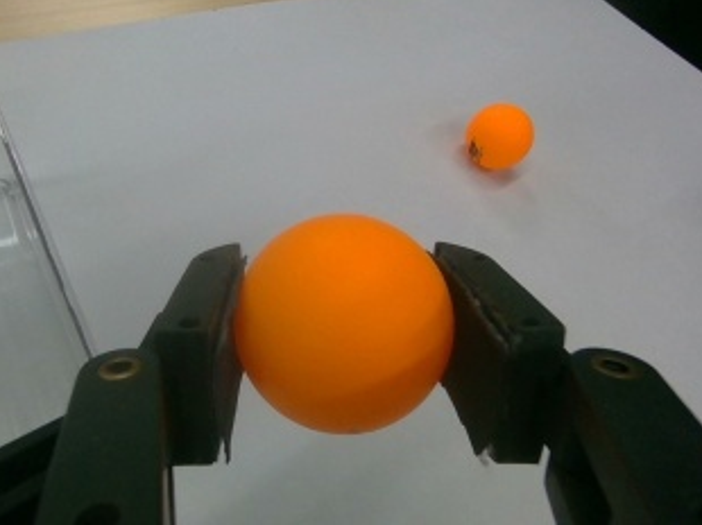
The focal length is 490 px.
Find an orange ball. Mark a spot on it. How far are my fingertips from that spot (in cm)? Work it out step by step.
Where the fingertips would meet: pixel (332, 286), depth ≈ 11.4 cm
Orange ball: pixel (345, 308), depth ≈ 6.6 cm
Forward = object depth − fingertip depth = 6.6 − 11.4 = -4.8 cm
Right of the fingertips ≈ -0.2 cm
Down from the fingertips ≈ 0.0 cm
Total distance = √(forward² + right² + down²) = √((-4.8)² + (-0.2)² + 0.0²) = 4.8 cm
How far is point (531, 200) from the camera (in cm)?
31.0
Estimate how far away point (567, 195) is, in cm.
31.9
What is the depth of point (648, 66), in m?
0.436
